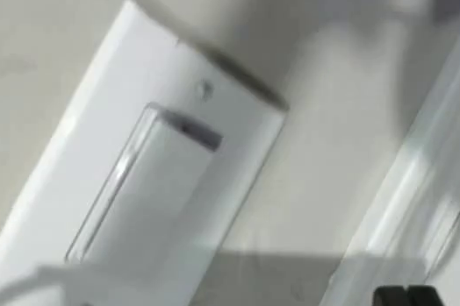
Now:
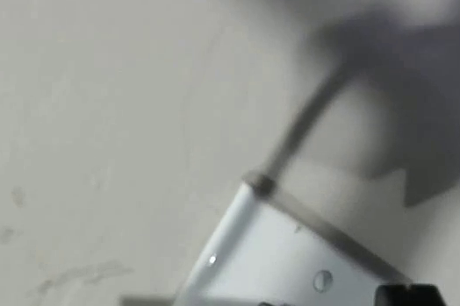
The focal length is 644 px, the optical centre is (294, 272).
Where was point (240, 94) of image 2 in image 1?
out of view
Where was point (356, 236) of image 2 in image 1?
[233, 53]
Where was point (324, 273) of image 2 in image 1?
[204, 82]
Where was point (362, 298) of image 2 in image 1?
[240, 110]
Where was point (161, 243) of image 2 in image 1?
[58, 44]
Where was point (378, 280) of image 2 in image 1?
[258, 97]
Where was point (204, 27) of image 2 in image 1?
out of view
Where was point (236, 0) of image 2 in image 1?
out of view
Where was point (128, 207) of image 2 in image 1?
[27, 9]
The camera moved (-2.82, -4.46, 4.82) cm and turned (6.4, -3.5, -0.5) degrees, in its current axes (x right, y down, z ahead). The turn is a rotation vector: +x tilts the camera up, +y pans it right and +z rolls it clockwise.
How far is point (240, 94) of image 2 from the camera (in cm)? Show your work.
In image 1: out of view, so can't triangulate
Depth by eye ≈ 18.6 cm
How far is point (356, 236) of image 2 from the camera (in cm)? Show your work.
In image 1: (233, 53)
Lens distortion: small
Without the rotation = (233, 53) rotated by (-6.4, 3.5, 0.5) degrees = (275, 131)
Parallax in y = 131 - 236 = -105 px
Pixels from centre = 131 - 272 = -141 px
Depth = (focal length * move down - pixels from centre * move ahead) / parallax = (644 * (-4.46) - (-141) * 4.82) / (-105) = (-2872.24 - (-679.62)) / (-105) = -2192.62 / (-105) = 20.9 cm
